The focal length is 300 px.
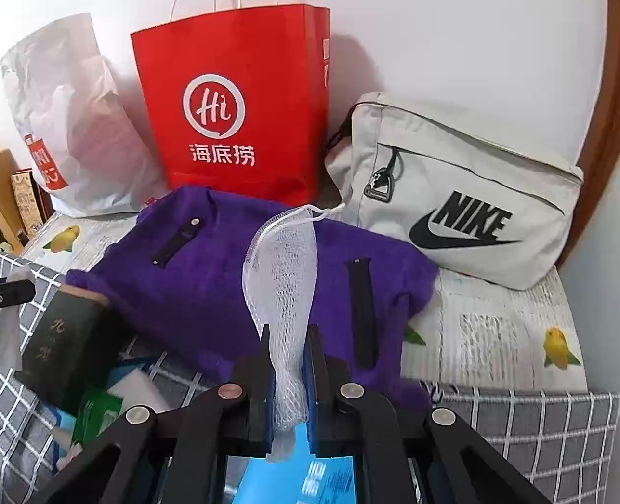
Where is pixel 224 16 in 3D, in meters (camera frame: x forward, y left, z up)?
(0.228, 0.084, 0.248)

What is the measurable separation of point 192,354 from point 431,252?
27.4 cm

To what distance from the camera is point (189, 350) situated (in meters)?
0.22

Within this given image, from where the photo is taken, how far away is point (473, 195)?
0.29 metres

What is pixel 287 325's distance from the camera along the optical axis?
114 mm

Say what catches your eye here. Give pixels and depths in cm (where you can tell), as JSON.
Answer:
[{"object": "white mesh pouch", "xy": [281, 286]}, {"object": "grey Nike bag", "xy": [457, 199], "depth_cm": 29.4}, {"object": "dark green box", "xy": [58, 343], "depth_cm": 18.5}, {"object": "purple garment", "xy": [207, 277], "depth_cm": 32.3}]

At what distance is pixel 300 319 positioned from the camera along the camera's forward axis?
0.12m

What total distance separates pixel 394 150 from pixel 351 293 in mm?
167

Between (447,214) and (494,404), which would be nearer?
(494,404)

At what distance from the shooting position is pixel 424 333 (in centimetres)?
28.5

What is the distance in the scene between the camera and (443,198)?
29.9 cm

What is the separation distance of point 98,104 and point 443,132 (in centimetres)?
45.0

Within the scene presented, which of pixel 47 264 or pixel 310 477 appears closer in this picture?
pixel 310 477

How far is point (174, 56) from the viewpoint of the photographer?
26.7cm

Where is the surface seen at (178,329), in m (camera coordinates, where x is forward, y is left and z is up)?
(0.268, 0.130, -0.078)

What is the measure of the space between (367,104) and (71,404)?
0.43m

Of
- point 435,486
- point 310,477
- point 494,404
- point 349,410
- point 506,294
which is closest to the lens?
point 435,486

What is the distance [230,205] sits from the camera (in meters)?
0.38
